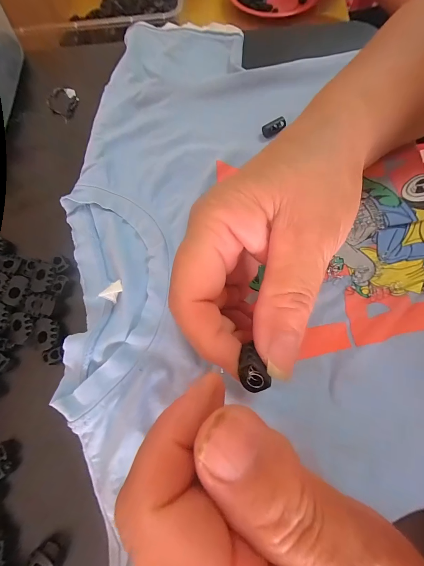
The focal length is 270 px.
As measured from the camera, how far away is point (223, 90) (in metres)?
0.235

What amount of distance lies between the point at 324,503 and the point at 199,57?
322 millimetres

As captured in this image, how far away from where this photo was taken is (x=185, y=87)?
239mm

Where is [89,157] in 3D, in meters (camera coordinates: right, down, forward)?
(-0.099, -0.102, 0.216)

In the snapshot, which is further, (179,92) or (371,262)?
(179,92)

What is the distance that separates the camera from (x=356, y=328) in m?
0.171

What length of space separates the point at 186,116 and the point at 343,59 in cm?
14.6

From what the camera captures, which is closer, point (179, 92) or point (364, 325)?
point (364, 325)

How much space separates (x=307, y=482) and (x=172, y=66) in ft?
1.018

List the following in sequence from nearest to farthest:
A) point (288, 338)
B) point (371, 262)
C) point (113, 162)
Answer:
point (288, 338)
point (371, 262)
point (113, 162)

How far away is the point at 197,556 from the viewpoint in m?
0.058

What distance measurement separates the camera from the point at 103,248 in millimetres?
201

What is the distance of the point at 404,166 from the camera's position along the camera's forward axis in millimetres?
203

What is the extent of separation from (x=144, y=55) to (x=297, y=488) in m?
0.332

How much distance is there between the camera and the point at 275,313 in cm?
10.3

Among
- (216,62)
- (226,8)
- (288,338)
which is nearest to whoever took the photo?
(288,338)

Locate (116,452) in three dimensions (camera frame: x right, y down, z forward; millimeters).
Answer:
(-55, 98, 154)

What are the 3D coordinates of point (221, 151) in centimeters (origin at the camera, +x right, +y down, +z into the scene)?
(0.8, -10.8, 21.9)

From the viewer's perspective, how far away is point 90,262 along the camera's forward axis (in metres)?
0.200

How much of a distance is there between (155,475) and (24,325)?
0.543 feet

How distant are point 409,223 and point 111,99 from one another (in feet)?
0.866

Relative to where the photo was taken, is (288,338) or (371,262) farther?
(371,262)

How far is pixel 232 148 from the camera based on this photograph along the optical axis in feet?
0.719
